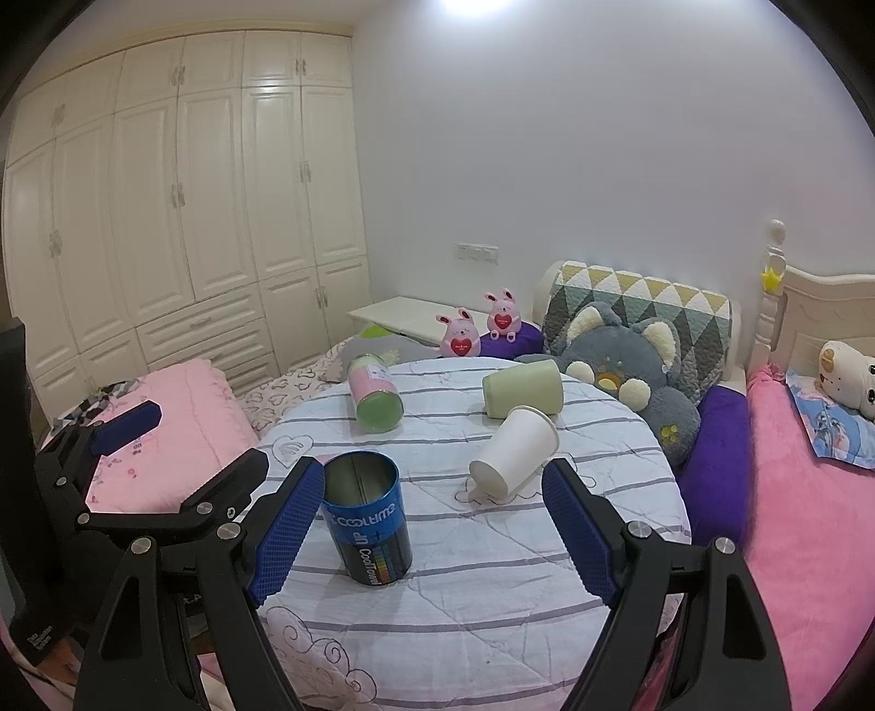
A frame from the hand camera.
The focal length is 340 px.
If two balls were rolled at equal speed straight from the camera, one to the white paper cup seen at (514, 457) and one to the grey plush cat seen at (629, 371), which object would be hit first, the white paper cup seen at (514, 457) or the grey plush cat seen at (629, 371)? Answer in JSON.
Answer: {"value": "the white paper cup"}
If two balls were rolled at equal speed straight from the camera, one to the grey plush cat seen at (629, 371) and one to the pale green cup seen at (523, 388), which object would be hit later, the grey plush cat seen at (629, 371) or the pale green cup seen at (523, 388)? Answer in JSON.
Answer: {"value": "the grey plush cat"}
